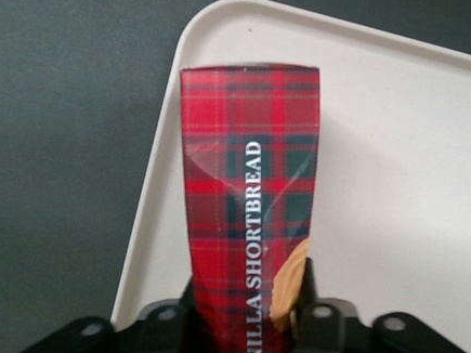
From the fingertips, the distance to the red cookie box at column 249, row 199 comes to 2.4 inches.
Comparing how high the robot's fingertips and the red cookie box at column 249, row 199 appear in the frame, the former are lower.
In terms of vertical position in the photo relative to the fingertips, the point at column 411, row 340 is further down.
